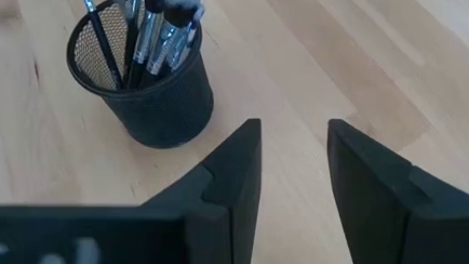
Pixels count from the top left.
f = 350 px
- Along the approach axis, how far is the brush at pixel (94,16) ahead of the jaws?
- approximately 15.5 cm
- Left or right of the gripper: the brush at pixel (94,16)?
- left
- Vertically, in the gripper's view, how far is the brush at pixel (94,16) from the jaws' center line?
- up 1.2 cm
